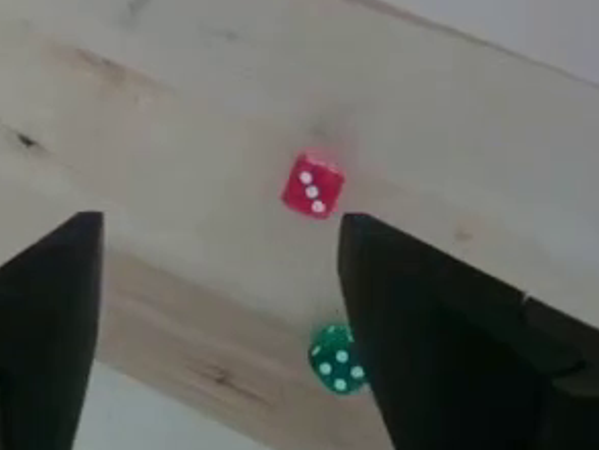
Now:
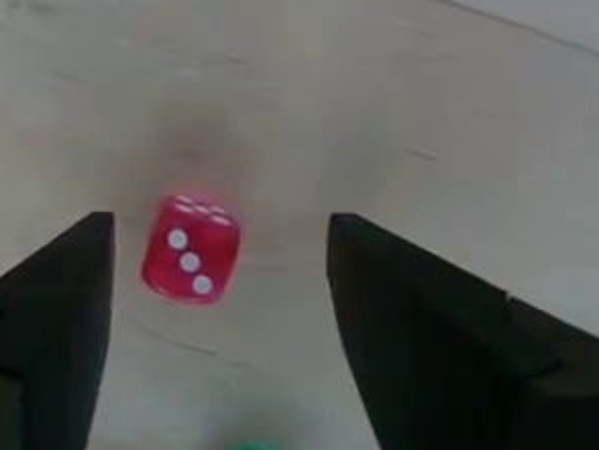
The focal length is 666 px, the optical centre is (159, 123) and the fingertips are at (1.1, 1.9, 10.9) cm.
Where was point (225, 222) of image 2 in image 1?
[335, 171]
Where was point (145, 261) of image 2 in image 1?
[285, 189]
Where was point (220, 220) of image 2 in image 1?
[332, 170]
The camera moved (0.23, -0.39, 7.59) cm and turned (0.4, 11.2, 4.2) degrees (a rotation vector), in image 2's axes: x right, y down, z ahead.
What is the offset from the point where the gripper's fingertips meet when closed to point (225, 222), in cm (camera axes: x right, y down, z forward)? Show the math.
Match in image 1: (335, 171)
Lens distortion: small
With the camera's turn undone = (335, 171) rotated by (-0.4, -11.2, -4.2) degrees = (204, 166)
Shift in y = 166 - 222 = -56 px
Pixels from centre = 166 - 123 = 43 px
Depth = (focal length * move down - pixels from centre * move ahead) / shift = (666 * (-0.39) - 43 * 7.59) / (-56) = (-259.74 - 326.37) / (-56) = -586.11 / (-56) = 10.5 cm
Right of the camera = (x - centre x) * depth / focal length = (225 - 159) * 10.5 / 666 = 1.0 cm
Down from the camera = (y - centre y) * depth / focal length = (222 - 123) * 10.5 / 666 = 1.6 cm
From the fingertips = (right, down, depth) - fingertips = (1.0, 1.6, 10.5) - (1.1, 1.9, 10.9) = (-0.1, -0.3, -0.4) cm
Would closing now pinch that exact spot? yes
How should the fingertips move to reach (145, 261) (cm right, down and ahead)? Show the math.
Match in image 1: (285, 189)
Lens distortion: small
With the camera's turn undone = (285, 189) rotated by (-0.4, -11.2, -4.2) degrees = (158, 188)
Shift in y = 188 - 261 = -73 px
Pixels from centre = 188 - 123 = 65 px
Depth = (focal length * move down - pixels from centre * move ahead) / shift = (666 * (-0.39) - 65 * 7.59) / (-73) = (-259.74 - 493.35) / (-73) = -753.09 / (-73) = 10.3 cm
Right of the camera = (x - centre x) * depth / focal length = (145 - 159) * 10.3 / 666 = -0.2 cm
Down from the camera = (y - centre y) * depth / focal length = (261 - 123) * 10.3 / 666 = 2.1 cm
From the fingertips = (right, down, depth) - fingertips = (-0.2, 2.1, 10.3) - (1.1, 1.9, 10.9) = (-1.3, 0.2, -0.6) cm
Would closing now pinch that exact spot? yes
